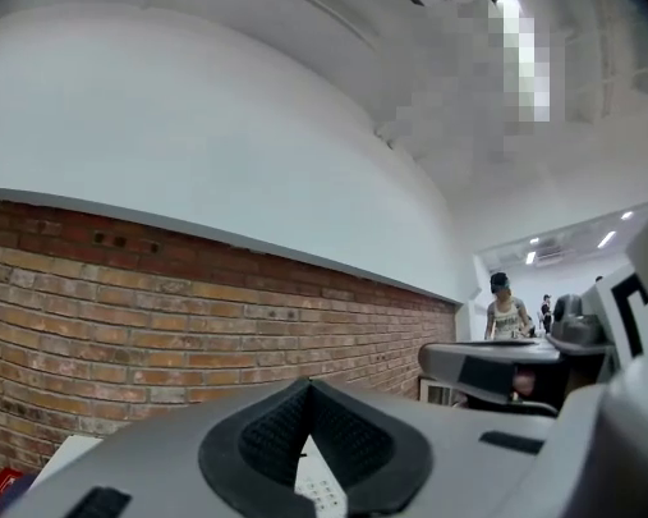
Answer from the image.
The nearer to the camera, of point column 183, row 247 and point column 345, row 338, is point column 183, row 247.
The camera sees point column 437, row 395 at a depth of 4.9 feet.
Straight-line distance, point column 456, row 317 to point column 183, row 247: 10.0 feet.
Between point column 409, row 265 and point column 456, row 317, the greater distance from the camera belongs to point column 456, row 317.
